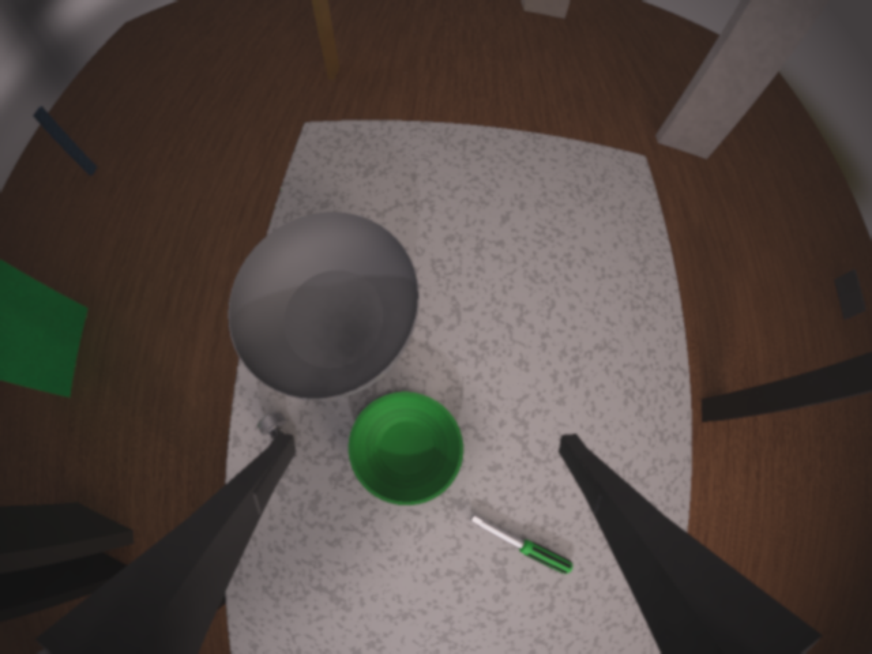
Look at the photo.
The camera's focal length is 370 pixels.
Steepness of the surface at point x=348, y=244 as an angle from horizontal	47 degrees
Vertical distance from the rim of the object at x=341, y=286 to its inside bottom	6.0 cm
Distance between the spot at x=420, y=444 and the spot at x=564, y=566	20.3 cm
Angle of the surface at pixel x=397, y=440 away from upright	90 degrees
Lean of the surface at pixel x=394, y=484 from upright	44 degrees
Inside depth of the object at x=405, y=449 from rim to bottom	2.7 cm
